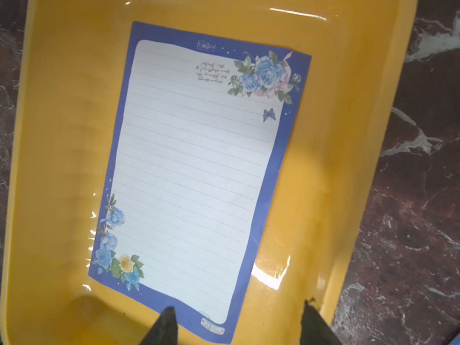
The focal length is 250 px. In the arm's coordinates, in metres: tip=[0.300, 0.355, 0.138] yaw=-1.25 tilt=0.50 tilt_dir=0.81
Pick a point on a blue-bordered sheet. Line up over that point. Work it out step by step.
Blue-bordered sheet: at (210, 99)
Going straight down, the gripper lands at: (272, 239)
Gap right in the image ≈ -0.054 m
Gap up in the image ≈ 0.111 m
Image right, in the arm's axes = (cos(yaw), sin(yaw)) = (cos(-1.25), sin(-1.25)) = (0.315, -0.949)
Image up, in the arm's axes = (-sin(yaw), cos(yaw)) = (0.949, 0.315)
Move = gap right × image right + gap up × image up = -0.054 × (0.315, -0.949) + 0.111 × (0.949, 0.315) = (0.088, 0.086) m
New position = tip + move = (0.300, 0.355) + (0.088, 0.086) = (0.388, 0.441) m
Length of the move = √(0.088² + 0.086²) = 0.123 m
Lined up before moving (within 0.02 m)? 0.123 ≥ 0.02, so no
